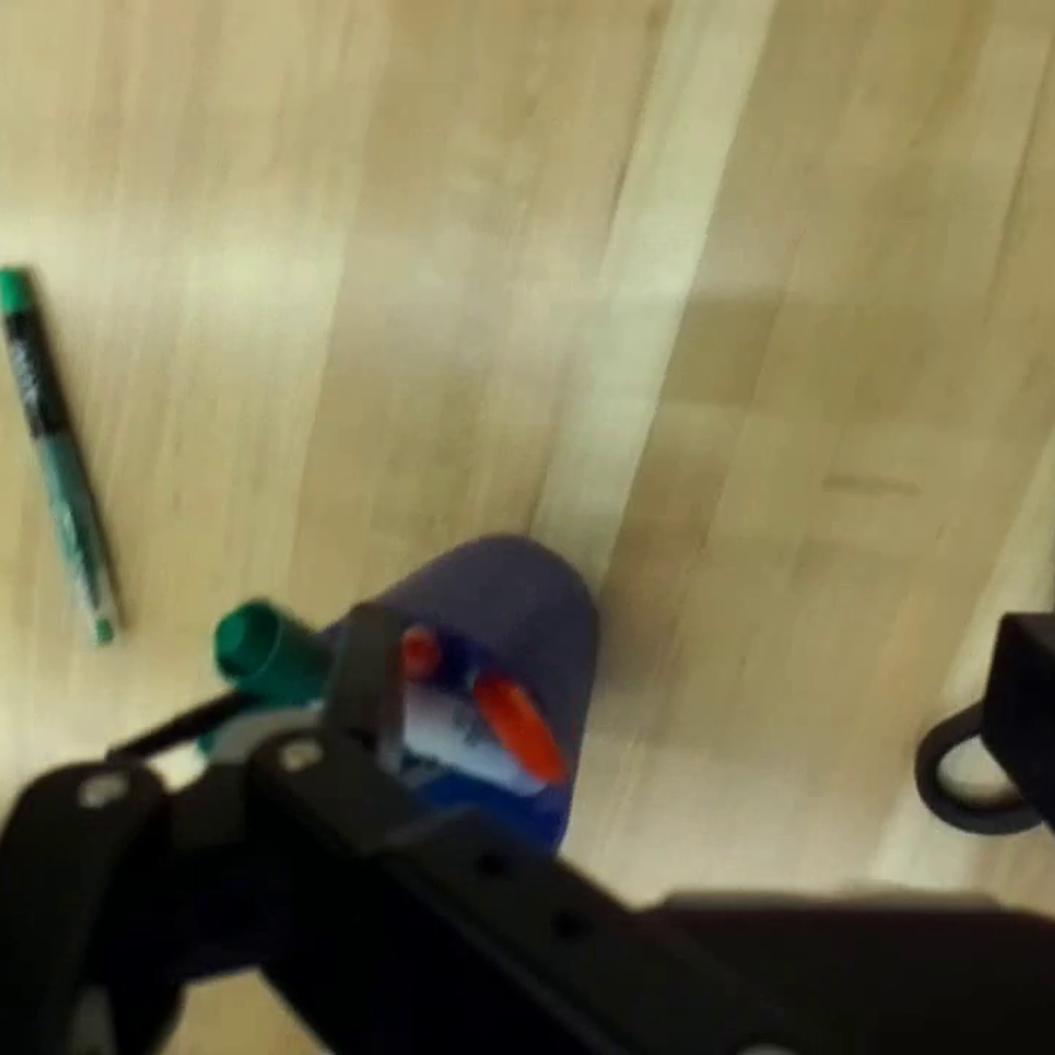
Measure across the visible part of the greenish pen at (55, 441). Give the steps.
True size ~ 13.6 cm
Opposite edges: (8, 267), (110, 642)
Apparent size = sqrt((110 - 8)**2 + (642 - 267)**2) = 389 px
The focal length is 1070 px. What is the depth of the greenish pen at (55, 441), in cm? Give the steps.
Distance = focal length * true size / apparent size = 1070 * 13.6 / 389 = 37.4 cm
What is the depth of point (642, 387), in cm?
32.9
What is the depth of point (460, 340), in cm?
33.8
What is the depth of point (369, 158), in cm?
32.8
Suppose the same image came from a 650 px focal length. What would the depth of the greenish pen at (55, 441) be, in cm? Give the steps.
Distance = focal length * true size / apparent size = 650 * 13.6 / 389 = 22.7 cm
